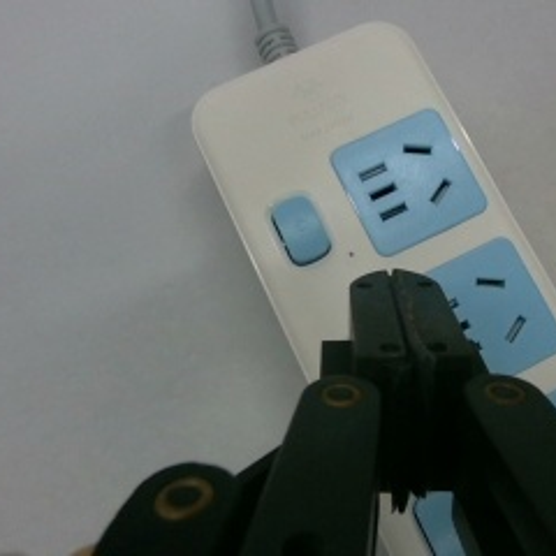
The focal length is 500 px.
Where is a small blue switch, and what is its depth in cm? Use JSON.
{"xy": [304, 237], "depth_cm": 13.5}
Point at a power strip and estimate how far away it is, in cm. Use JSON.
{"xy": [355, 181], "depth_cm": 13.9}
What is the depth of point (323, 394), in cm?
7.0
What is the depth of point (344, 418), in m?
0.065
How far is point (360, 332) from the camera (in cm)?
8.2
